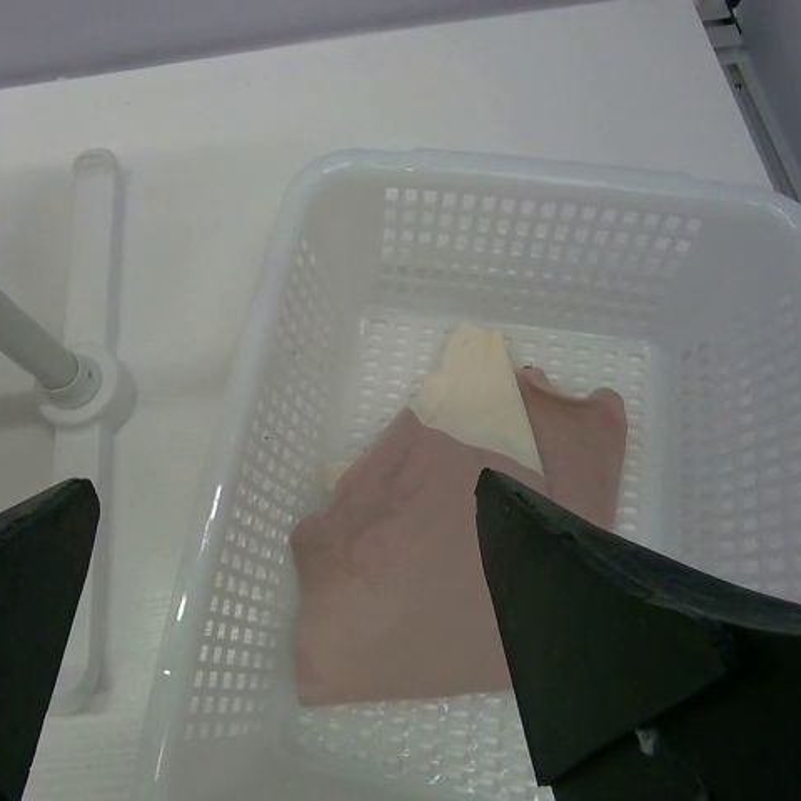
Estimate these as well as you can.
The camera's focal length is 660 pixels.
[request] If I wanted my jaws lined up with the white basket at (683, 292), how far would I slide sideways? (in mm) Just the number. Use signs: + is right.
[reply] 215
[request] What is the depth gap between the gripper fingertips and the white basket, along the approach direction only? (in mm) Just the number.
[reply] 198
